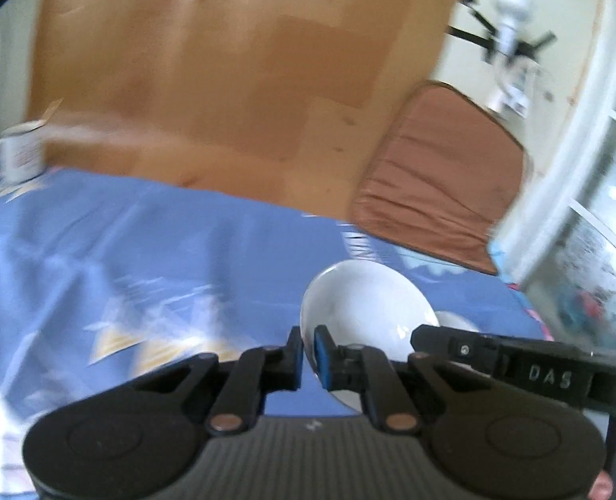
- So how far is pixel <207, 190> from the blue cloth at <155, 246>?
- 167 mm
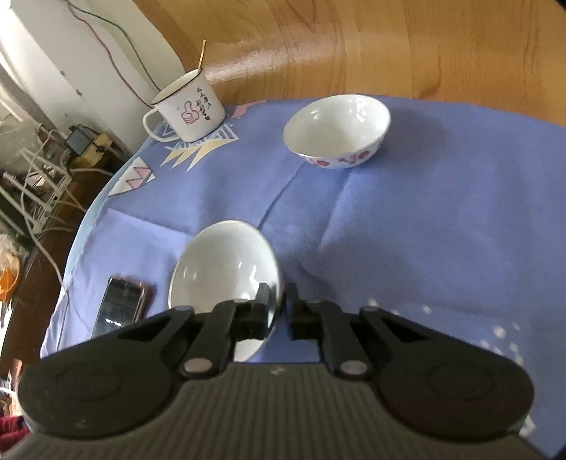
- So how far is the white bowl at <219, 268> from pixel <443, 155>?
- 202 mm
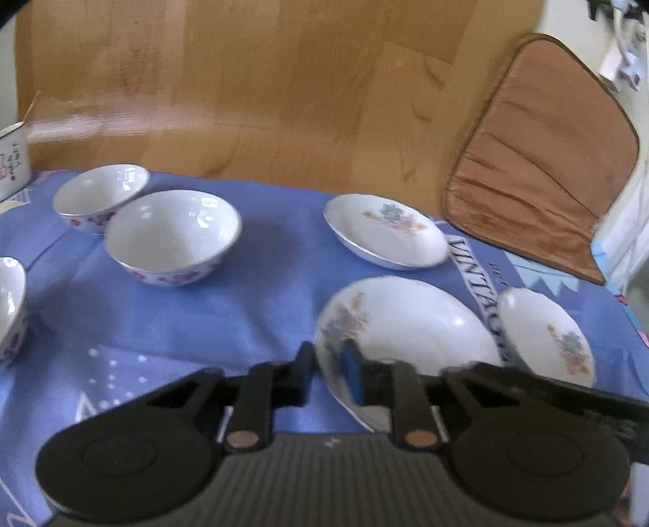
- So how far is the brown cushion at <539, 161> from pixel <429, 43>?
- 220 mm
